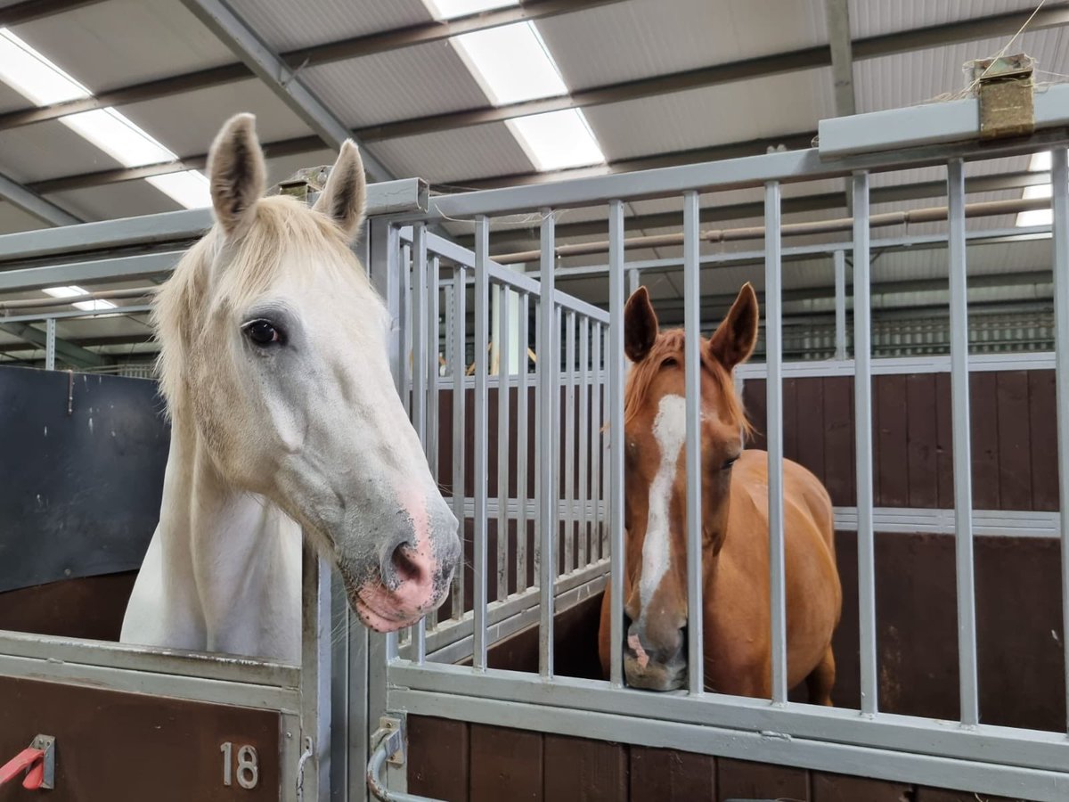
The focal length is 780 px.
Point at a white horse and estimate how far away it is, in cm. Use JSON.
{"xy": [280, 427], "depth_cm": 125.3}
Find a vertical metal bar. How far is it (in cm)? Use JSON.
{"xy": [963, 437], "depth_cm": 110.5}
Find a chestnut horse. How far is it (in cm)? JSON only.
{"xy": [717, 524], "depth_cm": 169.2}
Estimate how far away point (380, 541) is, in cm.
112.6
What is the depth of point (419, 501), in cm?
112.5
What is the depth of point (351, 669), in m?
1.398
